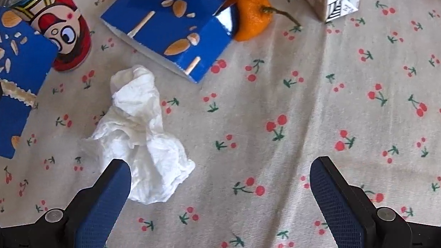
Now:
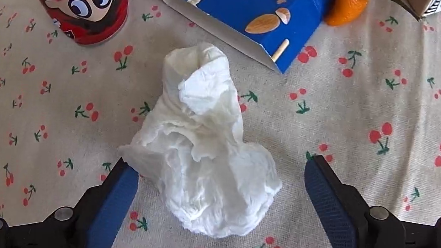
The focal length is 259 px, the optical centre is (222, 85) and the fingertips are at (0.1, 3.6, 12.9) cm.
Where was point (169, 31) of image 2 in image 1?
[120, 57]
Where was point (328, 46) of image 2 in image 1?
[237, 57]
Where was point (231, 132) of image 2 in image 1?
[149, 125]
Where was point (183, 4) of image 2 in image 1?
[125, 37]
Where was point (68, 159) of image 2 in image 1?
[51, 157]
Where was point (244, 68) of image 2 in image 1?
[170, 81]
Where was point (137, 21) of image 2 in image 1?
[97, 51]
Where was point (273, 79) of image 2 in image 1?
[191, 87]
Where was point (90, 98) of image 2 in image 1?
[66, 111]
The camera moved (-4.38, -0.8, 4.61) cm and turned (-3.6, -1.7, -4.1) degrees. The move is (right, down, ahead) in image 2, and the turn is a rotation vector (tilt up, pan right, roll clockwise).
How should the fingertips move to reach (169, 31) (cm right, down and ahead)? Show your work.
Match in image 1: (120, 57)
Lens distortion: too large to triangulate
Depth ≈ 15.5 cm
Right of the camera = (x − centre x) × depth / focal length = (169 − 222) × 15.5 / 259 = -3.2 cm
Down from the camera = (y − centre y) × depth / focal length = (31 − 85) × 15.5 / 259 = -3.2 cm
From the fingertips = (right, down, depth) − fingertips = (-3.2, -3.2, 15.5) − (0.1, 3.6, 12.9) = (-3.3, -6.8, 2.6) cm
Would the fingertips close on that exact spot? no
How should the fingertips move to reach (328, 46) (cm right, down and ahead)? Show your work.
Match in image 1: (237, 57)
Lens distortion: too large to triangulate
Depth ≈ 13.9 cm
Right of the camera ≈ 6.1 cm
Down from the camera ≈ -2.3 cm
From the fingertips = (right, down, depth) − fingertips = (6.1, -2.3, 13.9) − (0.1, 3.6, 12.9) = (6.0, -5.9, 1.0) cm
Would the fingertips close on that exact spot? no
